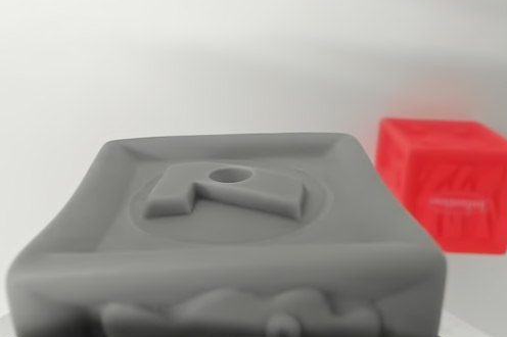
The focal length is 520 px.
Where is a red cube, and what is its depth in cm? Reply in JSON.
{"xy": [454, 172], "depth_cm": 24.2}
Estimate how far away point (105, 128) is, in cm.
28.9
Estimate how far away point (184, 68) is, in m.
0.279
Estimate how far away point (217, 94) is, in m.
0.282
